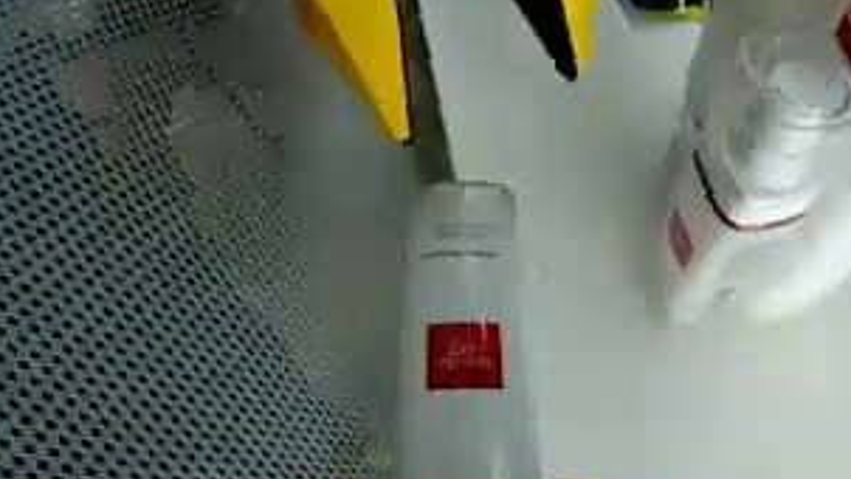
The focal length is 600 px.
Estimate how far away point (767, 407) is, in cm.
19.1
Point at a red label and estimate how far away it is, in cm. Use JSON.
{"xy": [460, 350], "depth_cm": 12.1}
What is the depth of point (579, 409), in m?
0.197
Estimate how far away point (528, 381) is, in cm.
12.1
